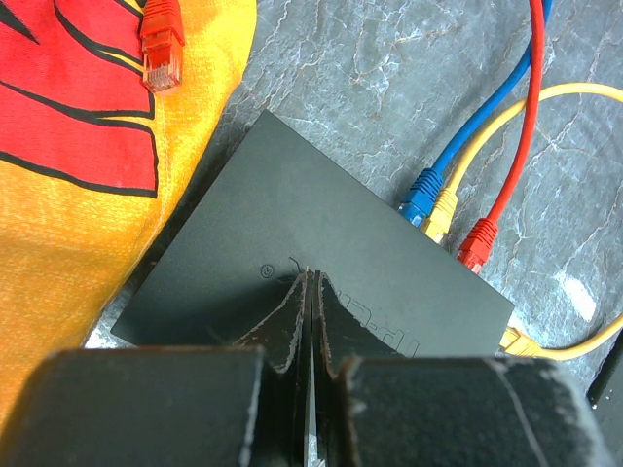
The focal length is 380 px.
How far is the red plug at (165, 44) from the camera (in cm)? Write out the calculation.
Real size ≈ 1.5 cm
Edge pixels: (142, 46), (183, 44)
Size in pixels = √((183 - 142)² + (46 - 44)²) = 41 px
Depth = focal length × real size / size in pixels = 380 × 1.5 / 41 = 13.9 cm
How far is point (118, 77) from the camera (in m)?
0.13
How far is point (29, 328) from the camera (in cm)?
10.9
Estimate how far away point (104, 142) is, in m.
0.12
